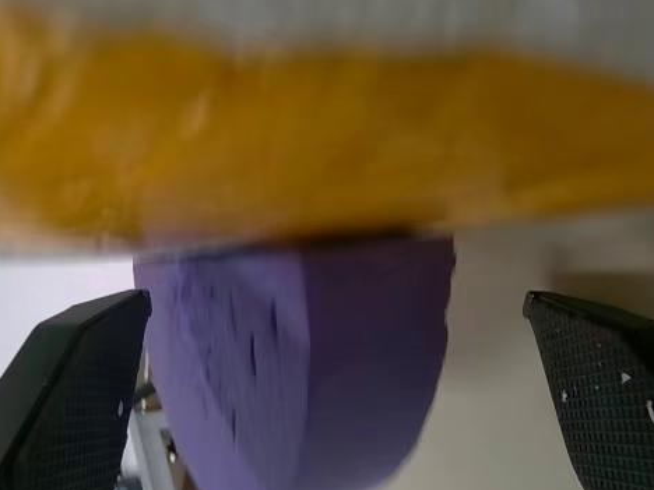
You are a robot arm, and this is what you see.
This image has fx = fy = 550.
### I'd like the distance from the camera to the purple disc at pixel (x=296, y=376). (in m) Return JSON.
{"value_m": 0.077}

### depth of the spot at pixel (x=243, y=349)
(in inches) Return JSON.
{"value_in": 3.7}

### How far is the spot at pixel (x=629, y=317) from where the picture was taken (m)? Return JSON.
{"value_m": 0.082}

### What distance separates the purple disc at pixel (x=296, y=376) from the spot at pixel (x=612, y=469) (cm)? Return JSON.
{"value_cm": 4.5}

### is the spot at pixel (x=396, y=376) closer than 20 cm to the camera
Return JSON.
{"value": true}

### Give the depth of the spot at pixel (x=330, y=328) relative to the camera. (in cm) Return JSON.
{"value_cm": 7.3}

